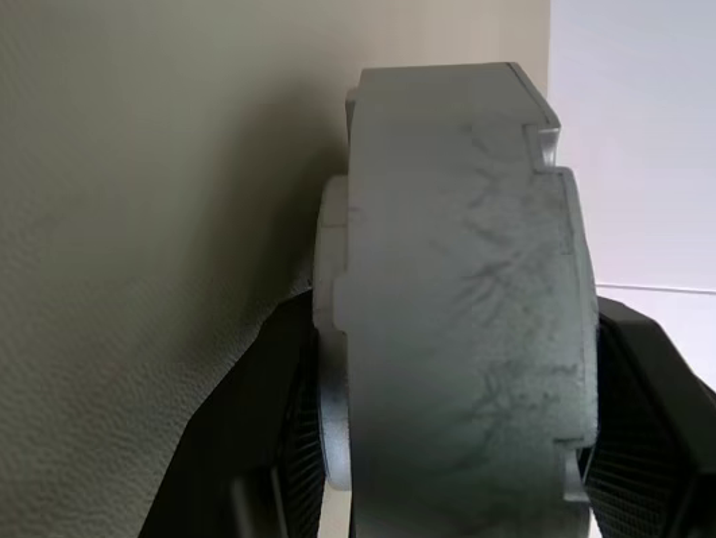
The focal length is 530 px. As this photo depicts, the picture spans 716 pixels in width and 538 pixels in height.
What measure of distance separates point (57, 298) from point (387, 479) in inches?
1.88

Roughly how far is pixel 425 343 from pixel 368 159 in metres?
0.028

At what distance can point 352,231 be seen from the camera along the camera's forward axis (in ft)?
0.233

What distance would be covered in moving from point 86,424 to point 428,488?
0.148 feet

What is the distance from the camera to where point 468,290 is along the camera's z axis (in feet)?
0.217

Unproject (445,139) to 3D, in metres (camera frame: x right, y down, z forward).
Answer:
(0.013, -0.019, 0.077)

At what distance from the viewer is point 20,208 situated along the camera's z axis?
68 mm

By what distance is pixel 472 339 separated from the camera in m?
0.065

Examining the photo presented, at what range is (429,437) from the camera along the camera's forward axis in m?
0.065

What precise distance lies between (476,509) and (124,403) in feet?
0.162

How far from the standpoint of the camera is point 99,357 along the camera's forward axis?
73mm

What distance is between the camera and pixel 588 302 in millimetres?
66

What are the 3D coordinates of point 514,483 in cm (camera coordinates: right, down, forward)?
(1.9, 2.7, 6.5)

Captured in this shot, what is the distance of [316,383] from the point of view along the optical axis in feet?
0.253

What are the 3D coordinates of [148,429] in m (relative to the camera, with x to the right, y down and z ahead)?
(-0.030, 0.023, 0.079)

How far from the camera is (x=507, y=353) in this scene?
0.064 meters

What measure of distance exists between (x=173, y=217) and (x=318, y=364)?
1.23 inches

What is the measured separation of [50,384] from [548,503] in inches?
2.54
